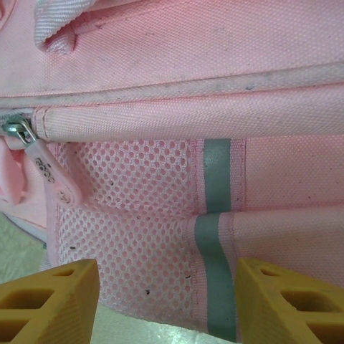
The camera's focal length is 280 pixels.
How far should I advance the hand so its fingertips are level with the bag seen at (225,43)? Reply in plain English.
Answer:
The approach depth from the fingertips to the bag seen at (225,43) is about 1.6 cm.
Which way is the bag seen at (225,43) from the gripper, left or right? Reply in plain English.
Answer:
Measured against the claw, the bag seen at (225,43) lies right.
